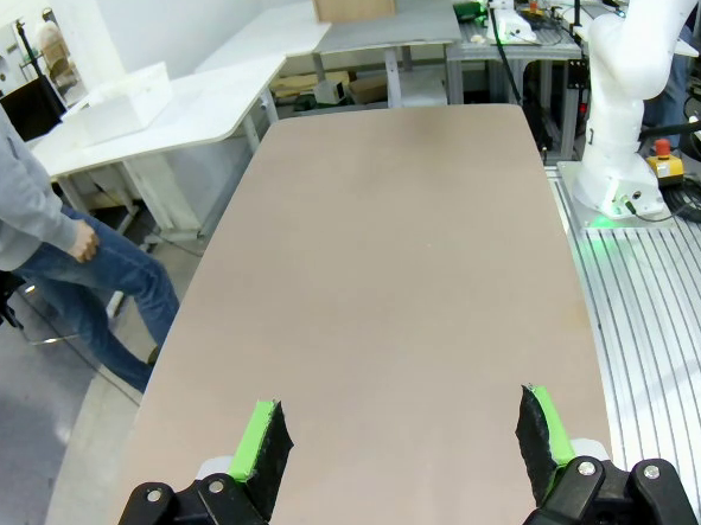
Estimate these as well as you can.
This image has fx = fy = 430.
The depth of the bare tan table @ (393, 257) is 64.8 cm.
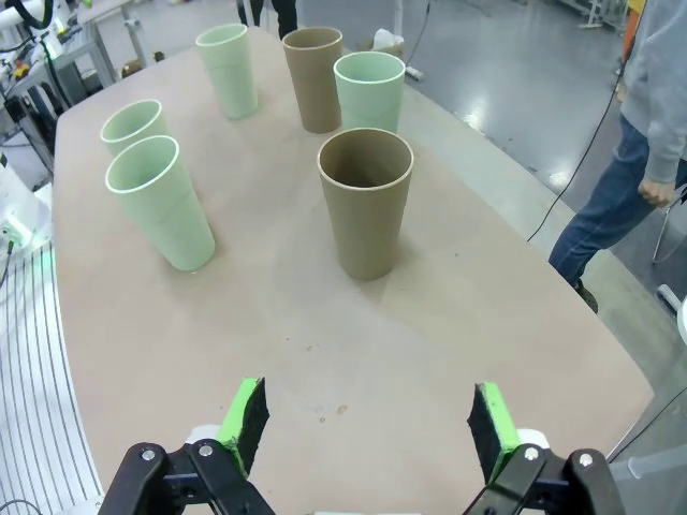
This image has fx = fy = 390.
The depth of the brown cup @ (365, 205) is 33.1 cm.
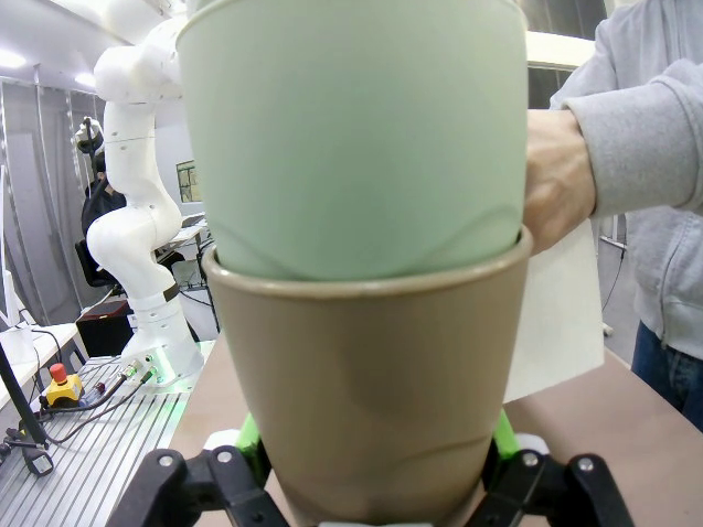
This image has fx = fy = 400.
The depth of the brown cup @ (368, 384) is 6.5 cm.
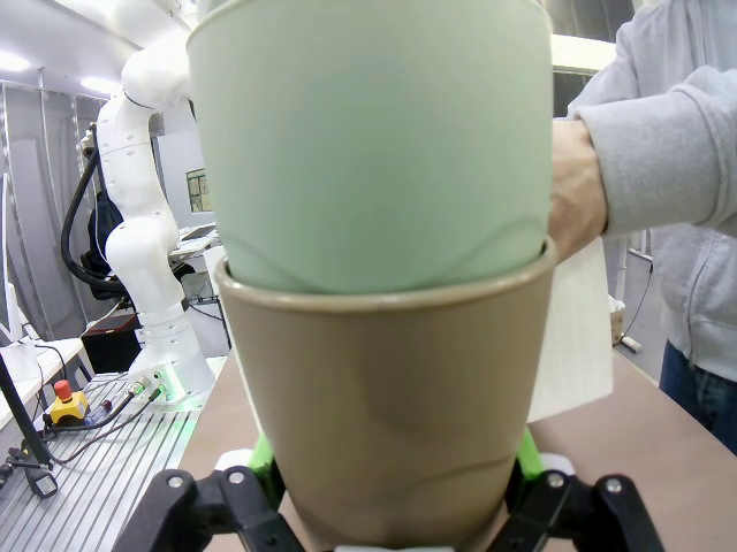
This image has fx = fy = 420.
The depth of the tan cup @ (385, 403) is 6.7 cm.
